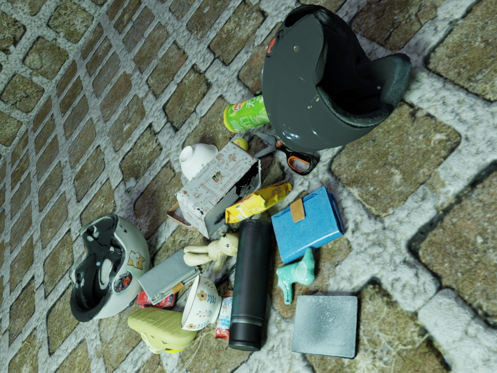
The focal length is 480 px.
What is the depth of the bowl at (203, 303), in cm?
97.4
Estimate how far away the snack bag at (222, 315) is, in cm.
95.2
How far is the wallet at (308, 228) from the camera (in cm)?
89.2
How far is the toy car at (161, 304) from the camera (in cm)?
113.5
